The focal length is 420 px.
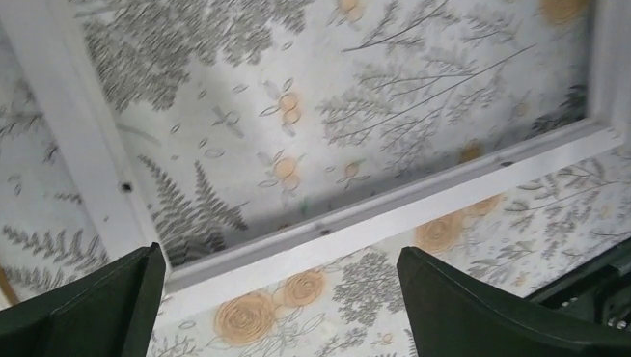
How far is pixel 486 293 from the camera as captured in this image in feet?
0.319

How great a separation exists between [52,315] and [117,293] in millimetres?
26

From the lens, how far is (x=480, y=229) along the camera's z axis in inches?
12.41

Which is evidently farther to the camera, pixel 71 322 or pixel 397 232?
pixel 397 232

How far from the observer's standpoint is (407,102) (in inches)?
10.07

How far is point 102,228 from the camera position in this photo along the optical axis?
0.664 ft

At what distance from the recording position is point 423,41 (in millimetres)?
248

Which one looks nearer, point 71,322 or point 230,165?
point 71,322

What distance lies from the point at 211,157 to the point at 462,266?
211 mm

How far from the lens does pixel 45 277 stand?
0.198 metres

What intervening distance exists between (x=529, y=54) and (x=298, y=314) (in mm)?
227

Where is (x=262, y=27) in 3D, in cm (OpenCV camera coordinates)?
(-2.7, -7.5, 20.8)

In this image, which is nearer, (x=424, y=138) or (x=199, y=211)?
(x=199, y=211)

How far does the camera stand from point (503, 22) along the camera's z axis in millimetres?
267

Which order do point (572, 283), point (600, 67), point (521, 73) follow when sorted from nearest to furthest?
point (521, 73) → point (600, 67) → point (572, 283)

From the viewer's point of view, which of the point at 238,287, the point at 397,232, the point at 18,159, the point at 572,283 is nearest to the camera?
the point at 18,159

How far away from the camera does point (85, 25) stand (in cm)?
17.7

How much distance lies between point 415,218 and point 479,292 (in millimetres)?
157

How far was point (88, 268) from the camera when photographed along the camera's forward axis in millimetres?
206

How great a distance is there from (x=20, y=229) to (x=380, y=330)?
0.240m

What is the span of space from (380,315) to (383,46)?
0.605 ft

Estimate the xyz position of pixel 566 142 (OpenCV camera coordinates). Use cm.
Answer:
(17.0, -2.4, 29.3)

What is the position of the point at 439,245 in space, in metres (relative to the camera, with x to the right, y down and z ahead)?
(0.089, 0.049, 0.303)
